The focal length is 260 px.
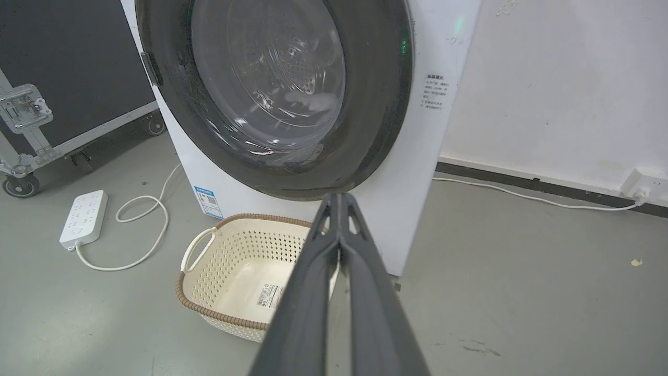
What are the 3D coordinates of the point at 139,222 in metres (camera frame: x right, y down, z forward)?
(-0.616, 0.117, 0.804)

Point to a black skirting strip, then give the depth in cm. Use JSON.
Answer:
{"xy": [522, 180], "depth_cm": 90.0}

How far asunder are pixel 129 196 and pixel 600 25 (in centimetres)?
152.3

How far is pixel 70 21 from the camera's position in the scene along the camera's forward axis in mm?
787

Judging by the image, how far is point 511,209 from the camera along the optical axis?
2.759 feet

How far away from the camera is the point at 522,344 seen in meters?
0.52

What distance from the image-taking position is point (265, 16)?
407 mm

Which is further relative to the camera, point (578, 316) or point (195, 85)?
point (578, 316)

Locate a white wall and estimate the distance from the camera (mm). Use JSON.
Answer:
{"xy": [548, 78], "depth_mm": 714}

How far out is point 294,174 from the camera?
18.69 inches

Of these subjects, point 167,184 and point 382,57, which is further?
point 167,184

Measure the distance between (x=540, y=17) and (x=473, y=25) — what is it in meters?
0.58

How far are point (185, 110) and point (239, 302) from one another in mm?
439

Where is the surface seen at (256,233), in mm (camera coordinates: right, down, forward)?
(-189, 120, 637)

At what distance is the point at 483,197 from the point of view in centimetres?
88.8

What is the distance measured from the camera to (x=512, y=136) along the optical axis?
83.7cm

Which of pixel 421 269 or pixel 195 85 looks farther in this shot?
pixel 421 269

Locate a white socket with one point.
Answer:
(644, 185)

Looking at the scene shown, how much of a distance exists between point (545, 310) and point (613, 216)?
20.65 inches

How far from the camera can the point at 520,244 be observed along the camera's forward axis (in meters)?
0.73
